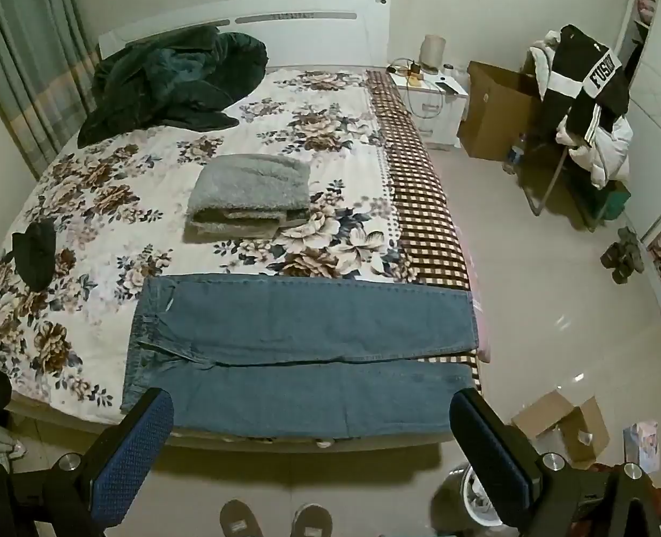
<question>Which is further into the scene, point (534,289) or point (294,472)? Answer in a sentence.</question>
<answer>Point (534,289) is farther.</answer>
<question>Let me know the depth of point (567,276). Roughly is fine. Tell me briefly.</question>
<answer>Around 1.6 meters.</answer>
<question>the depth at point (384,143)? Roughly is fine. Answer in a sentence.</question>
<answer>The depth is 1.2 meters.</answer>
<question>is the camera less than 0.9 meters away from point (205,30)</question>
<answer>No.</answer>
<question>Now find how far point (384,143) is from point (567,276). Roughly is fine. Tell me briefly.</question>
<answer>roughly 1.3 meters</answer>
<question>Camera-to-point (393,37) range? Roughly is fine. Tell me briefly.</question>
<answer>1.7 meters, roughly.</answer>
<question>Tell me the distance from the camera to point (379,95). Roughly is fine. Tell me briefly.</question>
<answer>Maybe 1.5 meters.</answer>
<question>Estimate, in the real 3D scene, the distance from point (379,95) to point (205,30). Roughly is fine. Tell me briefly.</question>
<answer>~1.0 meters</answer>
